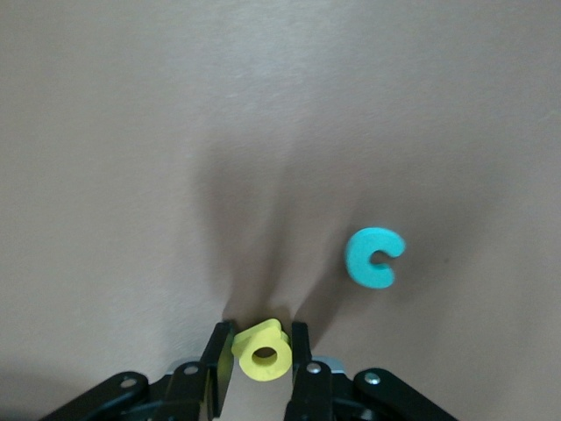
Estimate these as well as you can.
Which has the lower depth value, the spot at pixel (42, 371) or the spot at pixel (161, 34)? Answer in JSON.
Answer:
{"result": "spot at pixel (161, 34)"}
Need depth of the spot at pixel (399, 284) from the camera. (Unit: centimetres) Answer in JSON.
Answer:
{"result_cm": 15.0}
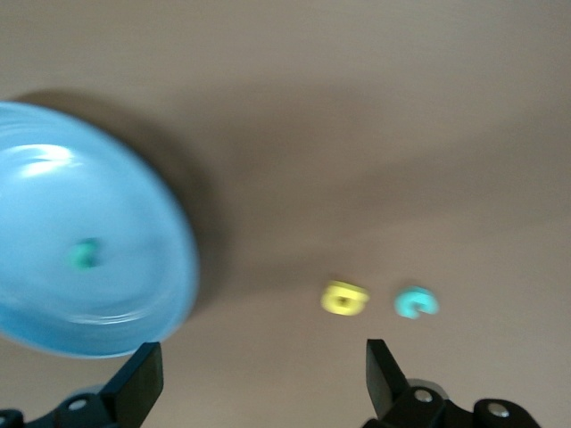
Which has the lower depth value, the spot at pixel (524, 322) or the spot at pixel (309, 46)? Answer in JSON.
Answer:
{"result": "spot at pixel (309, 46)"}
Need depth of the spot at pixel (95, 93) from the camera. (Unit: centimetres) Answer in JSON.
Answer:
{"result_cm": 21.0}
